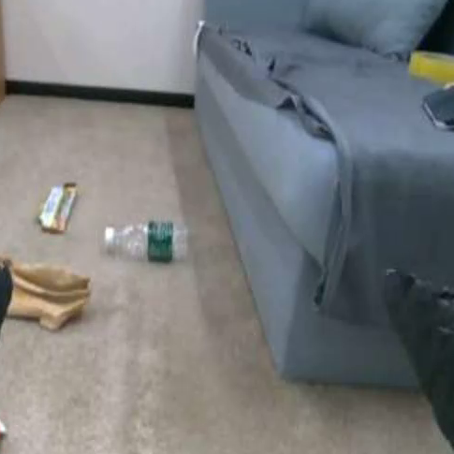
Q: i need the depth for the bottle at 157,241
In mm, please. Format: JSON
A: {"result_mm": 967}
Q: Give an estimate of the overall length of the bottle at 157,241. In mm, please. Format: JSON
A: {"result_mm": 177}
